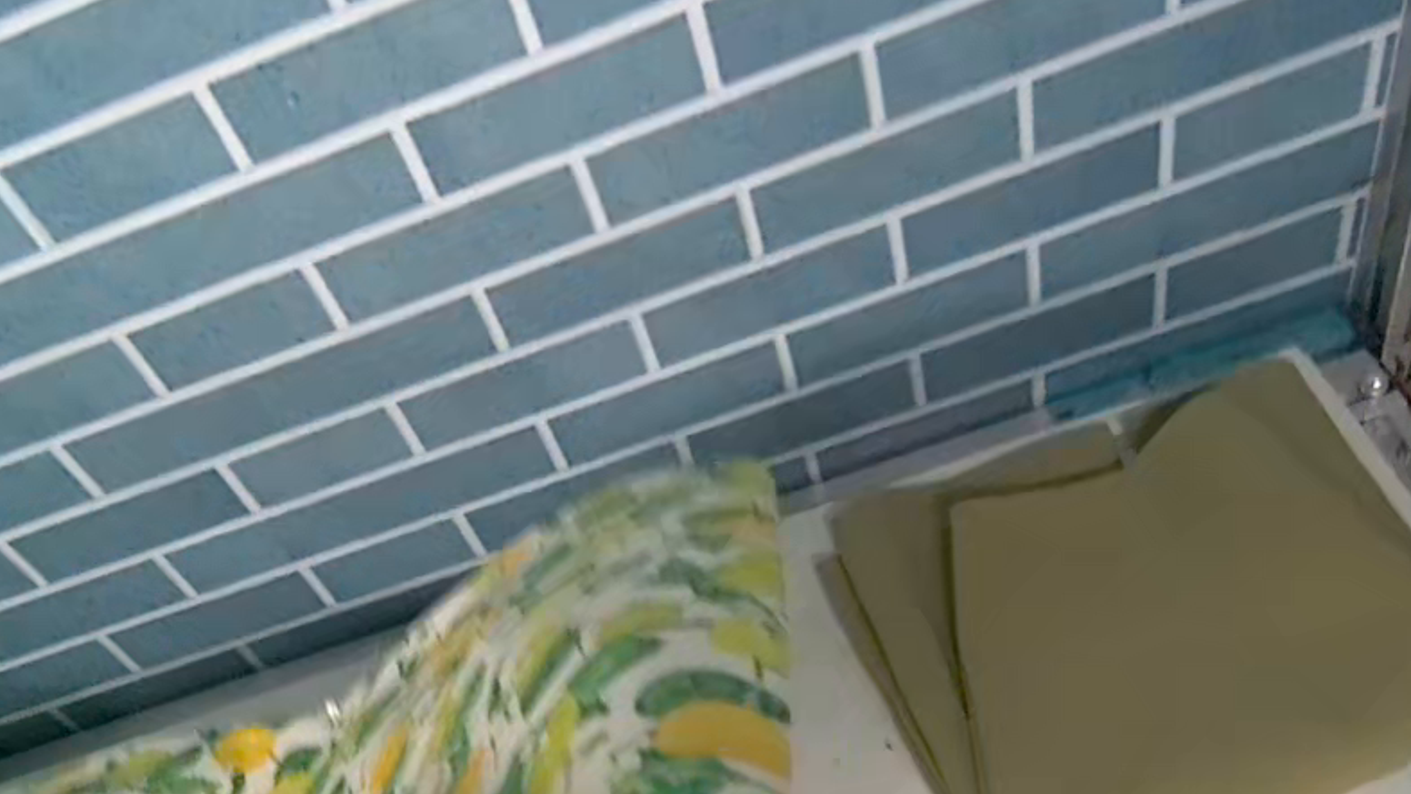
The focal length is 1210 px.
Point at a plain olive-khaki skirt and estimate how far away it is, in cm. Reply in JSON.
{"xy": [1210, 649], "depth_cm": 51.1}
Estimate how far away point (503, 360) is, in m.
0.579
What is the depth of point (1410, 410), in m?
0.603
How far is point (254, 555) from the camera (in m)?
0.649
